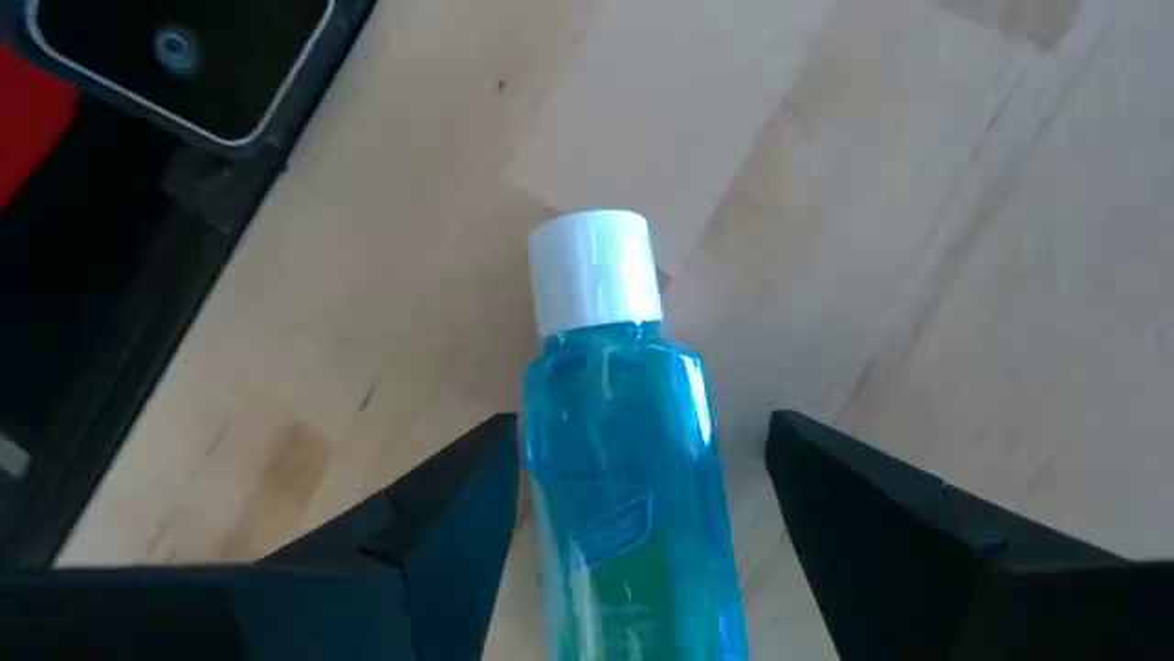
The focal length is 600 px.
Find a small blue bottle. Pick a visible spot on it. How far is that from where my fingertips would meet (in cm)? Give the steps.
Where the fingertips would meet: at (655, 428), depth: about 10.9 cm
Small blue bottle: at (642, 597), depth: about 8.0 cm
Ahead = object depth - fingertip depth = 8.0 - 10.9 = -2.9 cm
Right of the fingertips: about -0.4 cm
Down from the fingertips: about 1.8 cm
Straight-line distance = sqrt(ahead^2 + right^2 + down^2) = sqrt((-2.9)^2 + (-0.4)^2 + 1.8^2) = 3.4 cm
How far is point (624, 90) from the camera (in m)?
0.111
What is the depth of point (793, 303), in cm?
10.1
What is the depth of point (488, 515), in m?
0.084
